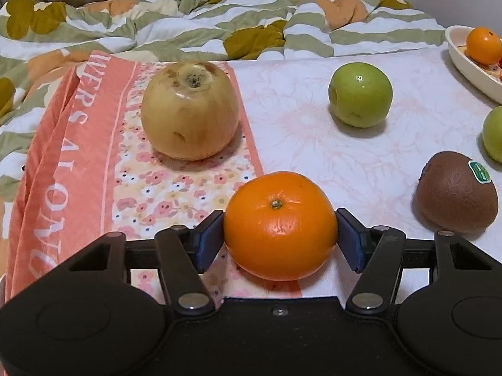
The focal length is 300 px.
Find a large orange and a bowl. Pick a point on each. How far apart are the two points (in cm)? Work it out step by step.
Large orange: at (279, 220), depth ≈ 12.5 cm
Bowl: at (488, 85), depth ≈ 26.9 cm
Gap across the image ≈ 25.6 cm
Depth gap = 26.9 − 12.5 = 14.4 cm
Straight-line distance = √(gap across the image² + depth gap²) = √(25.6² + 14.4²) = 29.4 cm
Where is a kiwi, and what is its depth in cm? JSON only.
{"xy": [457, 195], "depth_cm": 15.4}
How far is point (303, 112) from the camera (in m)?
0.25
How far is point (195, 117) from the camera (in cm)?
17.7
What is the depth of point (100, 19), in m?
0.72
